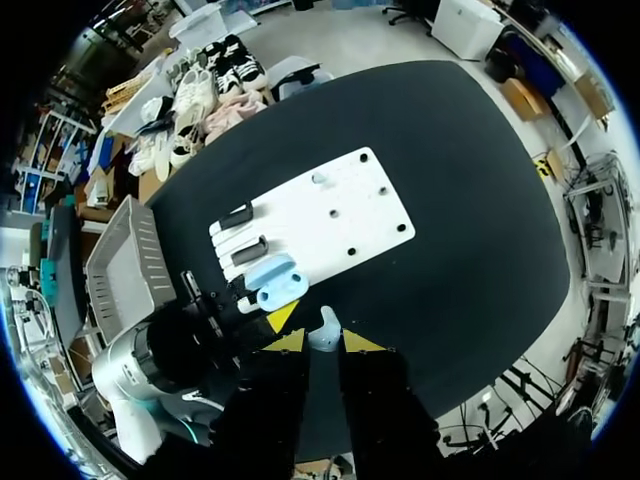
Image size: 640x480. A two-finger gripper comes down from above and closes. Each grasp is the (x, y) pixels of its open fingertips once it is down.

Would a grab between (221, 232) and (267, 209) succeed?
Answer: Yes

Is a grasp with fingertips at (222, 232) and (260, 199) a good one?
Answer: Yes

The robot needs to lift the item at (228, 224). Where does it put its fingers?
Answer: [[238, 207], [245, 230]]

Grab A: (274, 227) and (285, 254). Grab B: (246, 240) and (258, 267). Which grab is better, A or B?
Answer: B

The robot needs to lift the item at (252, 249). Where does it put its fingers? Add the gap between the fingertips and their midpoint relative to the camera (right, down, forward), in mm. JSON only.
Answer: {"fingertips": [[249, 240], [260, 265]], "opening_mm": 42, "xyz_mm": [-104, 2, 306]}

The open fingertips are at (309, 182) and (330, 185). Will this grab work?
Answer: Yes

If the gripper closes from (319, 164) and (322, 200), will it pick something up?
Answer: Yes

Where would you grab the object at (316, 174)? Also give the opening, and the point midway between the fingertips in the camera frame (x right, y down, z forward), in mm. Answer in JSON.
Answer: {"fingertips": [[319, 171], [321, 193]], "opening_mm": 35, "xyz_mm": [-6, -101, 299]}

